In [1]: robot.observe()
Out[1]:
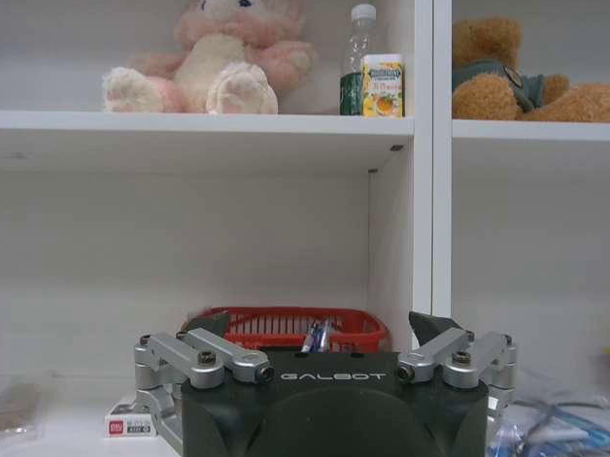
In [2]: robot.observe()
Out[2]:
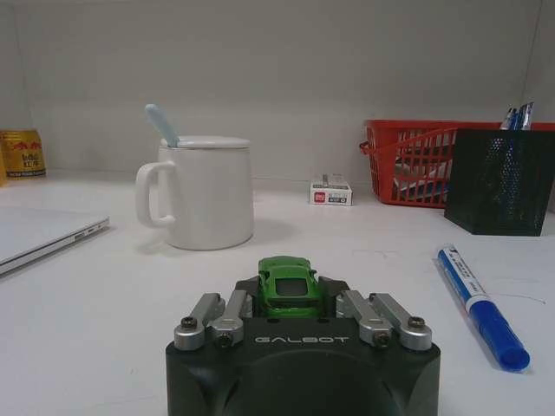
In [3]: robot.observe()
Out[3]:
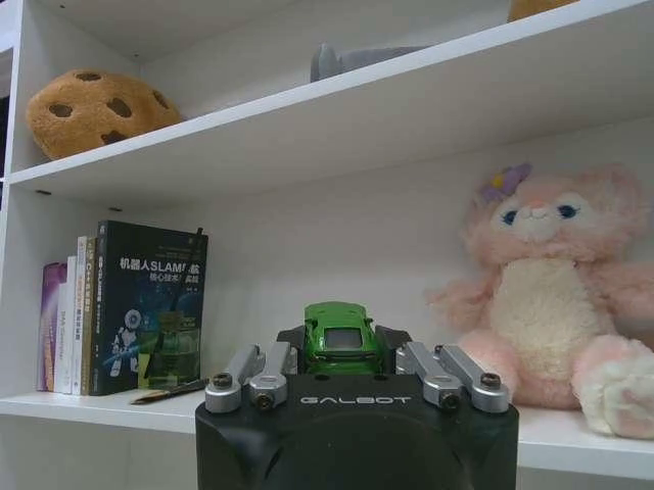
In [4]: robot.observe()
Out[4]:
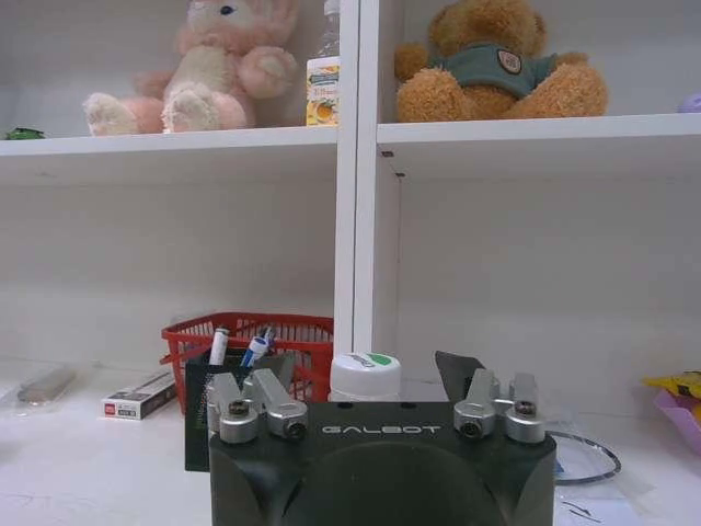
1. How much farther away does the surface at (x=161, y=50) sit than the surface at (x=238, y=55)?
about 13.3 centimetres
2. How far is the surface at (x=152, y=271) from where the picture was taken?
about 74.0 centimetres
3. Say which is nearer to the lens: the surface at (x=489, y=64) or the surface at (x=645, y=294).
the surface at (x=489, y=64)
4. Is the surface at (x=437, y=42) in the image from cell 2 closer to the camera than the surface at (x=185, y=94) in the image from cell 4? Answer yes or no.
no
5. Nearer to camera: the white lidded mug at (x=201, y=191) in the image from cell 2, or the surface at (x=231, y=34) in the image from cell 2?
the white lidded mug at (x=201, y=191) in the image from cell 2
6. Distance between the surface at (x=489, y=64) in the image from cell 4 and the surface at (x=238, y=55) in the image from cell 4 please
about 32.7 centimetres
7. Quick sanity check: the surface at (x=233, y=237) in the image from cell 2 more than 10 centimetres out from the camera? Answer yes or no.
yes
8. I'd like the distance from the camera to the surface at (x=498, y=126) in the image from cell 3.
about 49.4 centimetres
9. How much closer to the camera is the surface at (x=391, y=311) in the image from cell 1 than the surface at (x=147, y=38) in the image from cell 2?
18.8 centimetres
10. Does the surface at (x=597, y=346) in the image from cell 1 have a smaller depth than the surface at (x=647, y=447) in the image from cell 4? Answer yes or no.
no
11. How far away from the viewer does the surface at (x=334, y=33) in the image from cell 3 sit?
about 69.2 centimetres
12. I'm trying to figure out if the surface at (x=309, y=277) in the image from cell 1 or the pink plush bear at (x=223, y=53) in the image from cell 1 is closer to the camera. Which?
the pink plush bear at (x=223, y=53) in the image from cell 1
